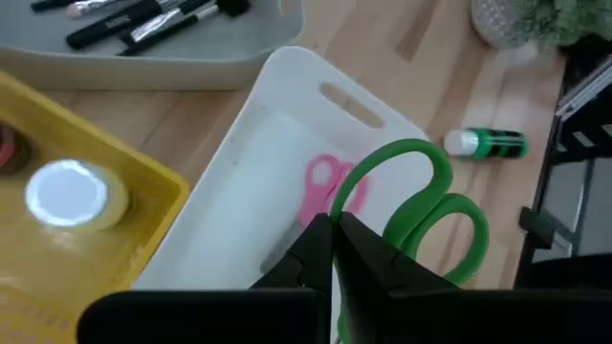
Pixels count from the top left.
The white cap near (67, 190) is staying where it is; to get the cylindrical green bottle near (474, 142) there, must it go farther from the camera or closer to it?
closer
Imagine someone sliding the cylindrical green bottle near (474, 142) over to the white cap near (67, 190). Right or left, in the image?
left
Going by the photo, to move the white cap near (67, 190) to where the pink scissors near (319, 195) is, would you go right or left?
right
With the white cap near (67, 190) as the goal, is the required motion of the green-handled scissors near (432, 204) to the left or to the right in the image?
left
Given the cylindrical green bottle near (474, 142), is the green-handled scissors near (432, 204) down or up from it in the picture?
down
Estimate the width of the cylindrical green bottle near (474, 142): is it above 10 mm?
yes
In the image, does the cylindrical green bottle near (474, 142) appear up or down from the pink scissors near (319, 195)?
up
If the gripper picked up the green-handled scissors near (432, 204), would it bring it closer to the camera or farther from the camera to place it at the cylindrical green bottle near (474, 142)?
farther
